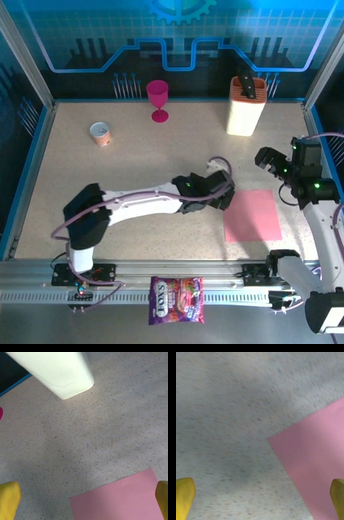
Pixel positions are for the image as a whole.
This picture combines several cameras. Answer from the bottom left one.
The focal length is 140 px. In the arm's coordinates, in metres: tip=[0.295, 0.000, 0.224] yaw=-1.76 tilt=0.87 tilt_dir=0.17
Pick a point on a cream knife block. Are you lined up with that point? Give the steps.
Cream knife block: at (57, 369)
Spot straight below the gripper: (127, 486)
Offset right in the picture ≈ -0.112 m
Offset up in the picture ≈ 0.245 m
Picture right, in the arm's axes = (cos(yaw), sin(yaw)) = (cos(-1.76), sin(-1.76)) = (-0.188, -0.982)
Picture up, in the arm's axes = (-sin(yaw), cos(yaw)) = (0.982, -0.188)
Move = offset right · picture right + offset up · picture up = -0.112 · (-0.188, -0.982) + 0.245 · (0.982, -0.188) = (0.262, 0.064) m
New position = tip + move = (0.295, 0.000) + (0.262, 0.064) = (0.557, 0.064) m
Distance to move = √(0.262² + 0.064²) = 0.270 m
Lined up (within 0.02 m)? 0.270 ≥ 0.02, so no
